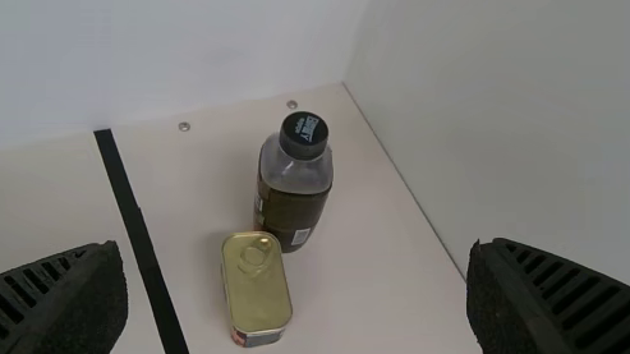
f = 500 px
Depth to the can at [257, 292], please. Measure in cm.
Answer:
About 45.7 cm
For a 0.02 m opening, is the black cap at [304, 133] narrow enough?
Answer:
No
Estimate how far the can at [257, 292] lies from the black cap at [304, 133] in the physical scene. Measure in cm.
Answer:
About 15.1 cm
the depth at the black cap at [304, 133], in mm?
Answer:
About 410 mm
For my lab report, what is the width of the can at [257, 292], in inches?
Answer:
About 2.2 in
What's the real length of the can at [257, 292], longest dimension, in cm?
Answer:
About 10.6 cm
